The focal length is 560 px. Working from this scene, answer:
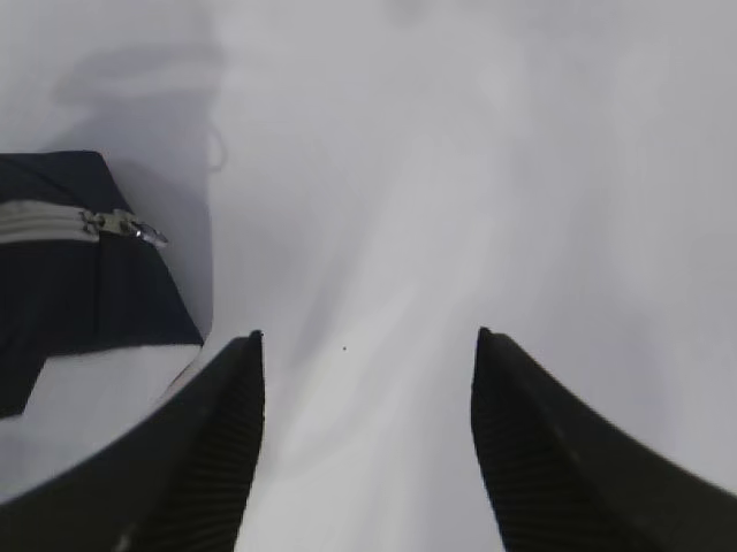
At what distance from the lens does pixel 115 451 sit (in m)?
0.077

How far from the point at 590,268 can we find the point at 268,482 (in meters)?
0.222

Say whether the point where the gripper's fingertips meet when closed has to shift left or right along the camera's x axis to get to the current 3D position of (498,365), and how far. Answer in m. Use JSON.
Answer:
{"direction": "right", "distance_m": 0.024}

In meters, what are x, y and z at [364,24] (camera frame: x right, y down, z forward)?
(-0.004, -0.137, 0.337)

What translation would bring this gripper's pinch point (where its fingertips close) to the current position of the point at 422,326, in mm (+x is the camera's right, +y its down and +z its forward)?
(31, 16, 206)

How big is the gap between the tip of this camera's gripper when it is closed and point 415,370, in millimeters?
211

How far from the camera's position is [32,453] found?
0.340 meters

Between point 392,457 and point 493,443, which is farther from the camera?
point 392,457

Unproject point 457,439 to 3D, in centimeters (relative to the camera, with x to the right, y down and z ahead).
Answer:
(4.9, 10.5, 32.2)

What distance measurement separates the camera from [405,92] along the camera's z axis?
0.333 m

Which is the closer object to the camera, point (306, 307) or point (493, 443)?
point (493, 443)

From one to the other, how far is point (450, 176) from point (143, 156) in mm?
187

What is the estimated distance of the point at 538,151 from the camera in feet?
1.070

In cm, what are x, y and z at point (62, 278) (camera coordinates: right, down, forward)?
(-15.4, 1.2, 28.5)

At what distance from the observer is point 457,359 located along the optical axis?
0.324m

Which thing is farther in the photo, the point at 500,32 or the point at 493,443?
the point at 500,32

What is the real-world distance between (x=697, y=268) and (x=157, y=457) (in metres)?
0.321

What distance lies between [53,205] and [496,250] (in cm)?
24.2

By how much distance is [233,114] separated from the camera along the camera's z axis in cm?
34.4

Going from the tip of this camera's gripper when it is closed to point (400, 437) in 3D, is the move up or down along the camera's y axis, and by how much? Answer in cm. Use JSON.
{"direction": "down", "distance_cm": 7.9}

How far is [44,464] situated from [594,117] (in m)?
0.382

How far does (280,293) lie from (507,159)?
15.4 centimetres

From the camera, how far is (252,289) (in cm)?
33.5

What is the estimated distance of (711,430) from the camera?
31.2 centimetres

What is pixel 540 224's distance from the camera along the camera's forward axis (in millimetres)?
326
